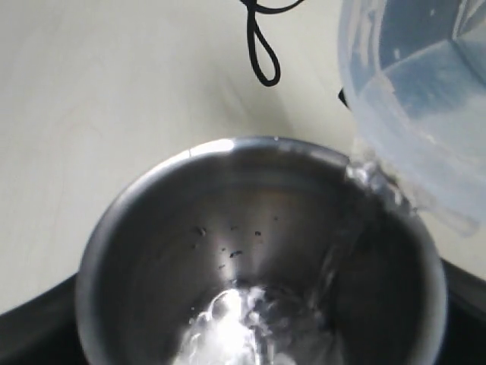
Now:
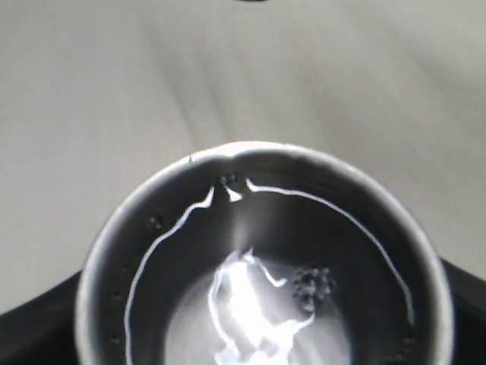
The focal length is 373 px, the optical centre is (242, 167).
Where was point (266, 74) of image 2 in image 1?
[312, 104]
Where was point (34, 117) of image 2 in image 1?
[104, 126]
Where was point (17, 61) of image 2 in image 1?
[87, 73]
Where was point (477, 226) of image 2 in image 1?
out of view
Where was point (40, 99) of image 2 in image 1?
[109, 110]
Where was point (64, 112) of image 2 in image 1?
[131, 124]
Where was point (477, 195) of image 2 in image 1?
out of view
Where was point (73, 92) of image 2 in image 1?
[138, 106]
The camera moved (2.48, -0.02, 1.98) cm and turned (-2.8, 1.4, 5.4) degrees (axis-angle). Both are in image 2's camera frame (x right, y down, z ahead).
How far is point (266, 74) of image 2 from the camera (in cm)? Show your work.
In image 1: (312, 104)
Lens distortion: small
Without the rotation = (312, 104) rotated by (2.8, -1.4, -5.4) degrees = (296, 79)
Parallax in x = 296 - 266 = 30 px
Pixels from centre = 296 - 242 = 54 px
Depth = (focal length * move right - pixels from centre * move ahead) / parallax = (373 * 2.48 - 54 * 1.98) / 30 = (925.04 - 106.92) / 30 = 818.12 / 30 = 27.3 cm
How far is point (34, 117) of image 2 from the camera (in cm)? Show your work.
In image 1: (104, 126)
Lens distortion: small
Without the rotation = (104, 126) rotated by (2.8, -1.4, -5.4) degrees = (89, 121)
Parallax in x = 89 - 34 = 55 px
Pixels from centre = 89 - 242 = -153 px
Depth = (focal length * move right - pixels from centre * move ahead) / parallax = (373 * 2.48 - (-153) * 1.98) / 55 = (925.04 - (-302.94)) / 55 = 1227.98 / 55 = 22.3 cm
